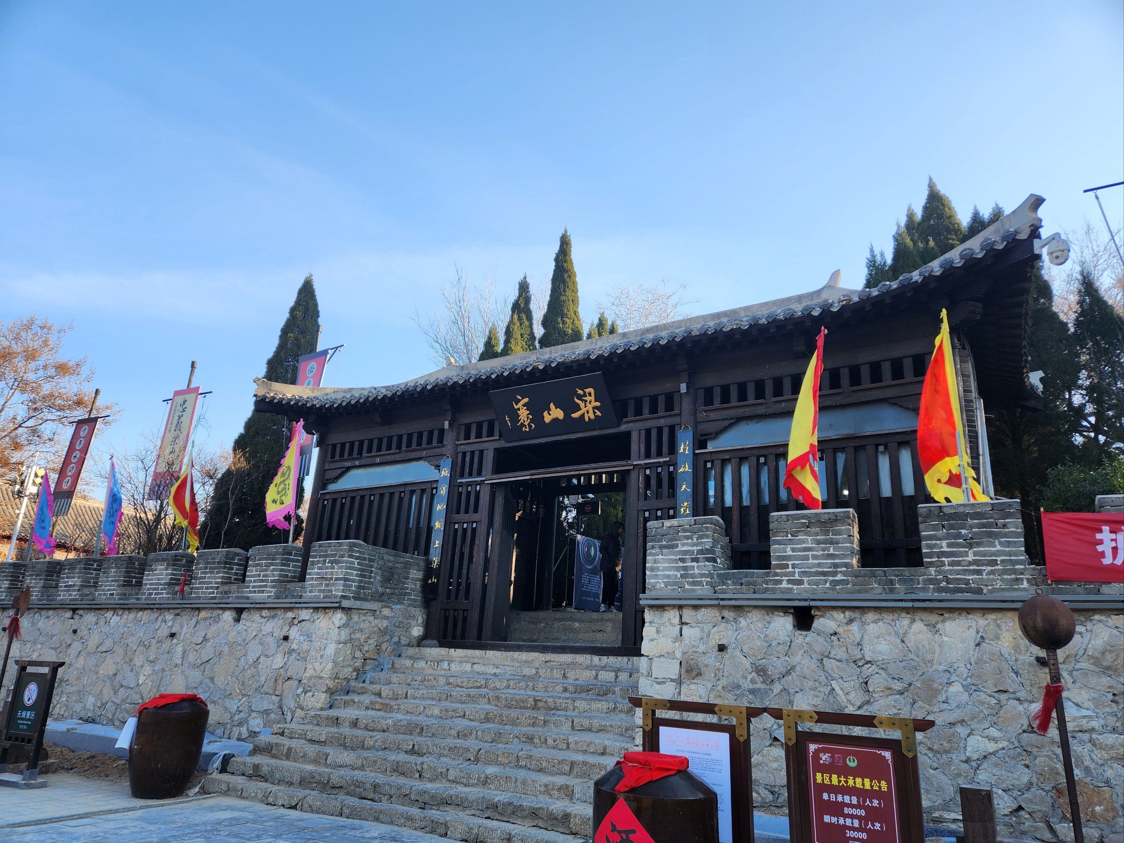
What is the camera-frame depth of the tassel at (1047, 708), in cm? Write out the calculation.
Opposite edges: (1060, 682), (1040, 734)
Real size across the view ~ 40.1 cm
Apparent size = sqrt((1060 - 1040)**2 + (734 - 682)**2) = 56 px
Focal length ~ 750 px
Distance from the camera = focal length * real size / apparent size = 750 * 40.1 / 56 = 537.1 cm
